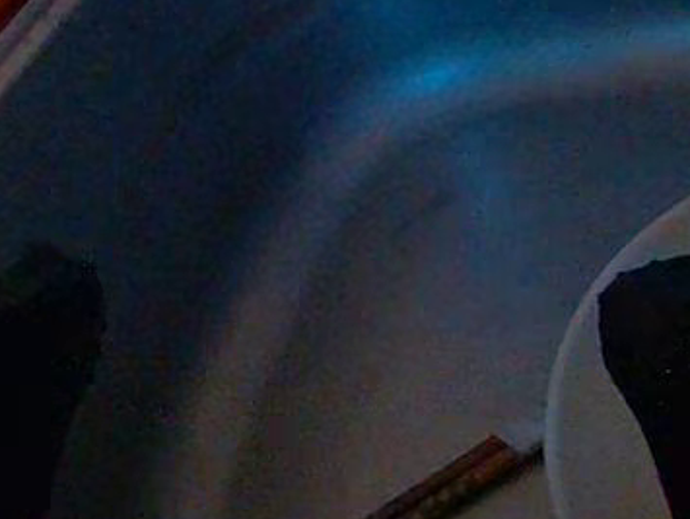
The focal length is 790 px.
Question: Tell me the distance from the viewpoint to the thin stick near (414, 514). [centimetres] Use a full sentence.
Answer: From where the picture was taken, the thin stick near (414, 514) is about 29.1 cm away.

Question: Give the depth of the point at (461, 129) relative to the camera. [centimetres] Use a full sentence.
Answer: The scene depth at the point at (461, 129) is 40.5 cm.

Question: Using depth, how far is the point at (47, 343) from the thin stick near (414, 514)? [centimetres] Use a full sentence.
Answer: The 3D distance between the point at (47, 343) and the thin stick near (414, 514) comes to 23.1 cm.

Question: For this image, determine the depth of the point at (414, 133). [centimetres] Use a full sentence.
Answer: The photo places the point at (414, 133) at a depth of 41.4 cm.

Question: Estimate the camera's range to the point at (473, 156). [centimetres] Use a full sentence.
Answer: As far as I can tell, the point at (473, 156) is 39.5 cm from the camera.

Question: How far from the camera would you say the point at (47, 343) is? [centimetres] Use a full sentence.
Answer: The distance from the camera to the point at (47, 343) is 8.4 cm.

